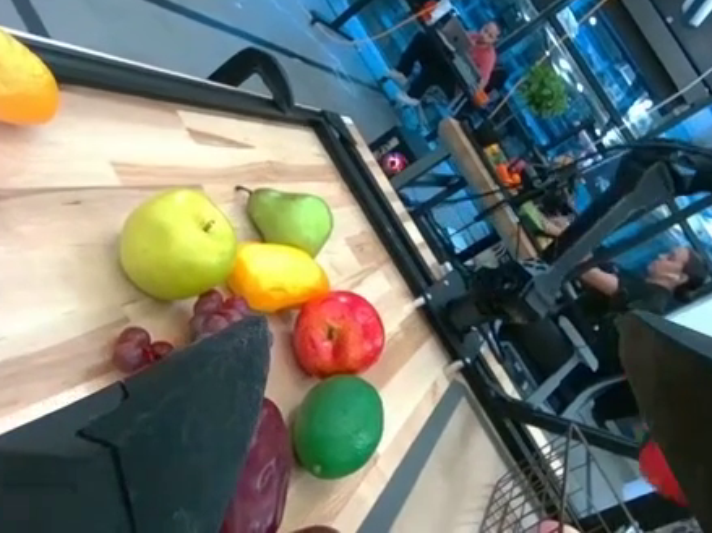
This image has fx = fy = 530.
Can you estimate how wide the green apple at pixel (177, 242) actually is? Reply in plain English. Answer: The estimated width of the green apple at pixel (177, 242) is 0.075 m.
